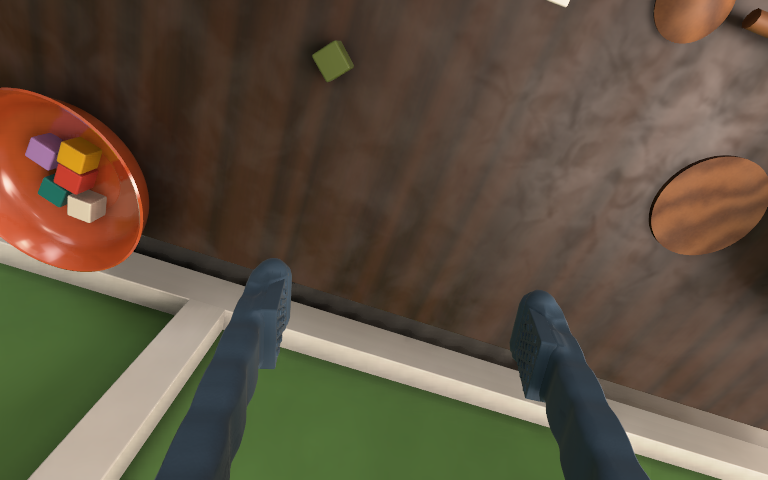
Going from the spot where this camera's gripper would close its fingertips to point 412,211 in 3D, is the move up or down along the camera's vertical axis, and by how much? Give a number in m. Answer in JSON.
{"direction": "up", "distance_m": 0.060}

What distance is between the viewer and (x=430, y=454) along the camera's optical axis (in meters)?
0.47

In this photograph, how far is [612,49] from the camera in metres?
0.31

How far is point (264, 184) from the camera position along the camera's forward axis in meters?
0.39

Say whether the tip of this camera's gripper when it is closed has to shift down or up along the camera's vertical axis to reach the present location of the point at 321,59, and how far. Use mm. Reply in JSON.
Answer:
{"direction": "up", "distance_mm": 178}

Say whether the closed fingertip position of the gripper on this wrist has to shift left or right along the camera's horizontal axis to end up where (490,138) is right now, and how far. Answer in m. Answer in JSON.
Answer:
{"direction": "right", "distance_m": 0.090}

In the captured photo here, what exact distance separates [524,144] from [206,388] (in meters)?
0.33

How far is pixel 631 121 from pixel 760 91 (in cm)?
9.9

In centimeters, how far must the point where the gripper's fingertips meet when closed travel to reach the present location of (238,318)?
7.3

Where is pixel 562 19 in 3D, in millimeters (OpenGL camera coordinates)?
(143, 177, -306)

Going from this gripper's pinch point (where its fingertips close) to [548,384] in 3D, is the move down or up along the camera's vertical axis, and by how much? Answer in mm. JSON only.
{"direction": "down", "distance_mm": 21}

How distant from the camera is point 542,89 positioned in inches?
13.01

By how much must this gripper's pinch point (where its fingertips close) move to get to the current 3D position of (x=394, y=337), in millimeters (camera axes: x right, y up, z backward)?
(7, -115, -397)

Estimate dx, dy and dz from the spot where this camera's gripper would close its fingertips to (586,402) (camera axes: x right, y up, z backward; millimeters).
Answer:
(50, -16, 64)

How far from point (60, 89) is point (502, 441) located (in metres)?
0.64

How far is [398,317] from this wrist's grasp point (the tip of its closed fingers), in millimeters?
601

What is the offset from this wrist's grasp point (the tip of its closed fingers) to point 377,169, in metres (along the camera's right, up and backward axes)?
(-0.015, 0.100, -0.201)

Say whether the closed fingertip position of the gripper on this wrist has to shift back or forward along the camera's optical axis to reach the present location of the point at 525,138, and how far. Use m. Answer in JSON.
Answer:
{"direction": "forward", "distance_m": 0.176}

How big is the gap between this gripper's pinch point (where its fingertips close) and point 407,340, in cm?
41.9

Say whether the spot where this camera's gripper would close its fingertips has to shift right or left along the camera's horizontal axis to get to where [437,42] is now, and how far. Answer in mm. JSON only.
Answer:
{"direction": "right", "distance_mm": 36}
